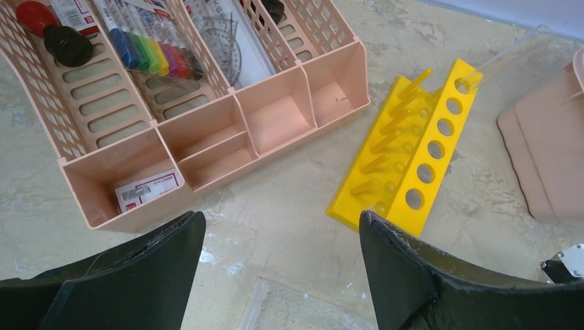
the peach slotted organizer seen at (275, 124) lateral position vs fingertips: 0.017 meters to the left
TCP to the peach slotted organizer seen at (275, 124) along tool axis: 0.201 meters
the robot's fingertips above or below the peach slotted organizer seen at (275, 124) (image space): below
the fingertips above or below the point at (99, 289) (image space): above
